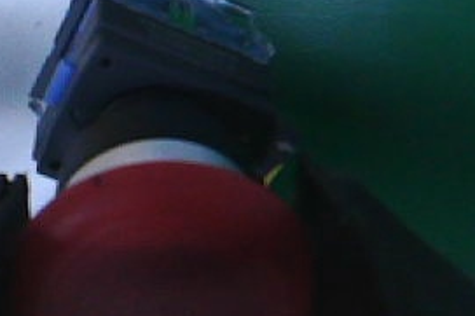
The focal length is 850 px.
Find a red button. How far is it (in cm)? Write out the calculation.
Location: (165, 287)
Endpoints: (14, 289), (311, 289)
Span in the image = 311 − 14 = 297 px
Physical span ≈ 3.6 cm
Distance = focal length × physical span / span in the image = 850 × 3.6 / 297 = 10.3 cm
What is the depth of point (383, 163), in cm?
20.6
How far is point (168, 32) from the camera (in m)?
0.15
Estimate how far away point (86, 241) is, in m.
0.10
